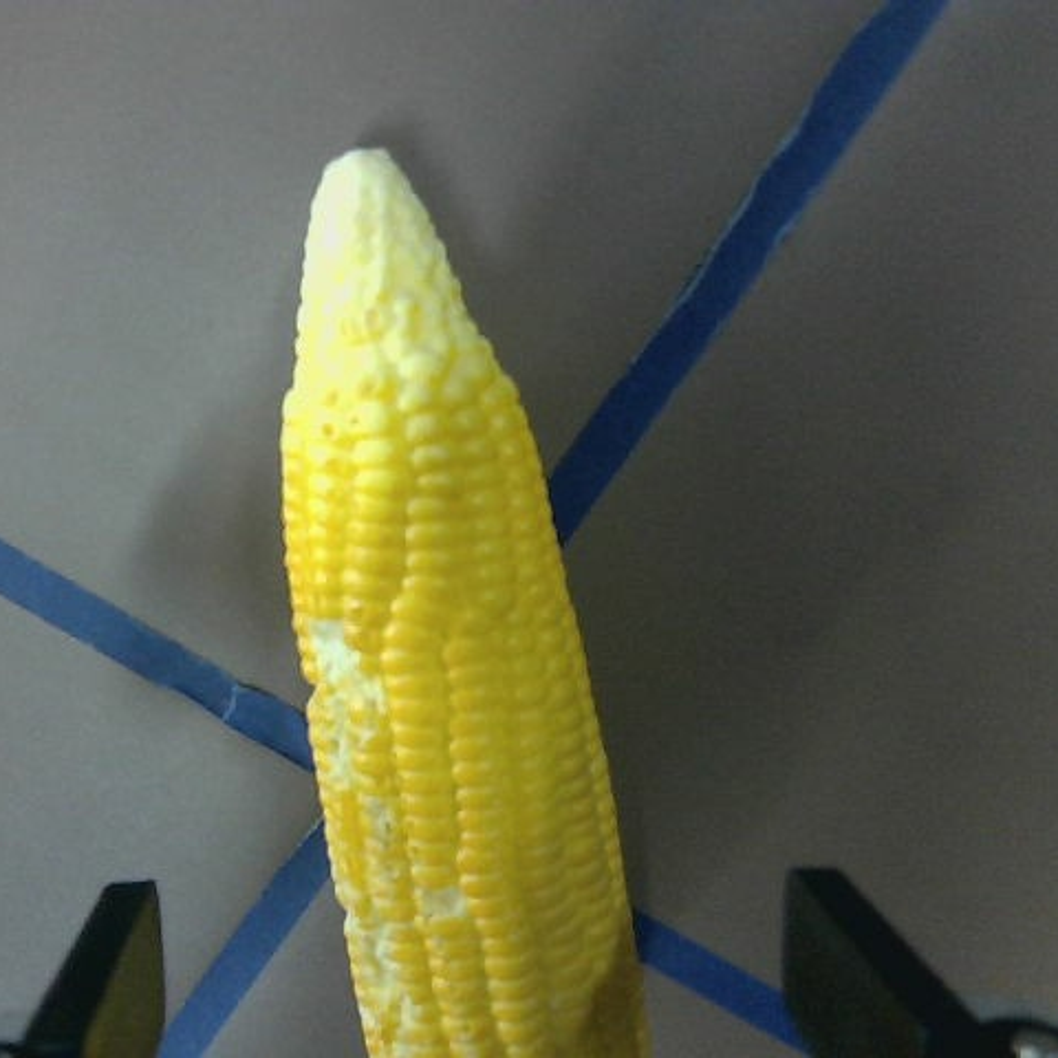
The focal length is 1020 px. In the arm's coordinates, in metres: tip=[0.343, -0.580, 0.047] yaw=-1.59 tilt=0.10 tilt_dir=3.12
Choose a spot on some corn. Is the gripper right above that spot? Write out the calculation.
Corn: pixel (455, 728)
Spot straight below the gripper: (464, 899)
Error right in the picture: about -0.001 m
Error up in the picture: about 0.029 m
Picture right, in the arm's axes = (cos(yaw), sin(yaw)) = (cos(-1.59), sin(-1.59)) = (-0.019, -1.000)
Picture up, in the arm's axes = (-sin(yaw), cos(yaw)) = (1.000, -0.019)
Move = error right * picture right + error up * picture up = -0.001 * (-0.019, -1.000) + 0.029 * (1.000, -0.019) = (0.029, 0.000) m
Goal = tip + move = (0.343, -0.580) + (0.029, 0.000) = (0.372, -0.580) m
Distance to move = sqrt(0.029^2 + 0.000^2) = 0.029 m
Lined up (within 0.02 m)? 0.029 >= 0.02, so no
